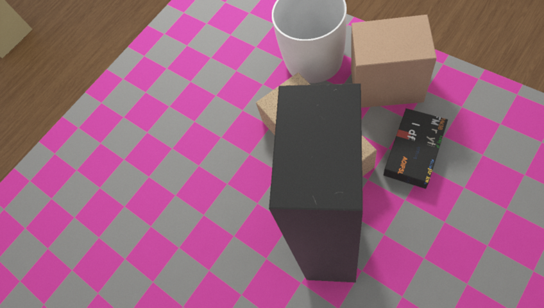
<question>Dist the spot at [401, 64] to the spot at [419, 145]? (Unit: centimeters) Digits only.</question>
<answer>9.5</answer>
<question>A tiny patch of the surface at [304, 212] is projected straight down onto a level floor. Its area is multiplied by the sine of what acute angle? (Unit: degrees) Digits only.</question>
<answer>1</answer>
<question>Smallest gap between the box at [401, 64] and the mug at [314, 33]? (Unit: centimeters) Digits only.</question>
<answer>0.9</answer>
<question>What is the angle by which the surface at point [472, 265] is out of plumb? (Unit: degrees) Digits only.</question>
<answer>90</answer>
